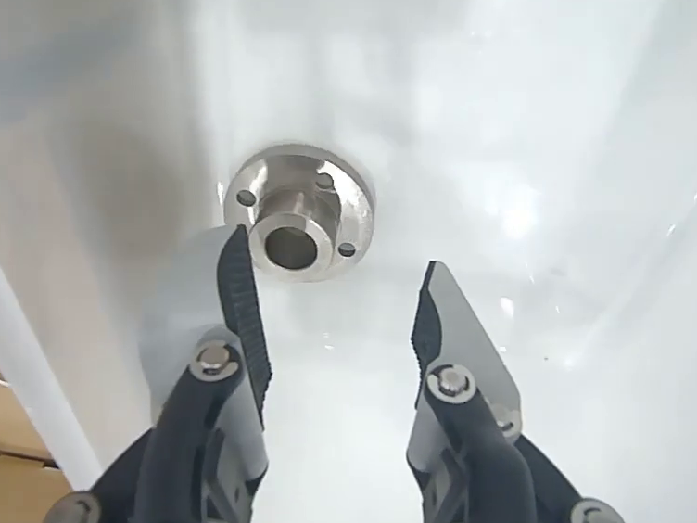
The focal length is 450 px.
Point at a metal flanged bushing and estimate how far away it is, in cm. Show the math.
Location: (306, 209)
Edges: (261, 152), (343, 270)
Size in the image = sqrt((343 - 261)^2 + (270 - 152)^2) = 144 px
Actual size ≈ 5.2 cm
Distance = focal length * actual size / size in the image = 450 * 5.2 / 144 = 16.2 cm
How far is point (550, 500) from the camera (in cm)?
7.5
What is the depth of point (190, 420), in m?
0.080
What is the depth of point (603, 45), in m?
0.126
